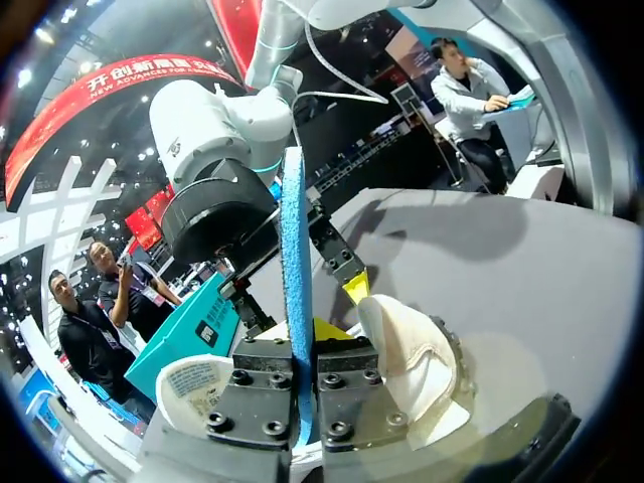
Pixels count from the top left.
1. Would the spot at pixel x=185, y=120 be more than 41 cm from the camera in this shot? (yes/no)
no
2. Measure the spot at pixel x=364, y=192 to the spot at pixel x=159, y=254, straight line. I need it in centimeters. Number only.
619.7
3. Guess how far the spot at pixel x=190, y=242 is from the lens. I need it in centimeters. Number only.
12.3
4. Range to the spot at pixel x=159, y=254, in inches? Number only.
193.1
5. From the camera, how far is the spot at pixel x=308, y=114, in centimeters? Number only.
236.8
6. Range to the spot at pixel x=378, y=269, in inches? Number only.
13.5
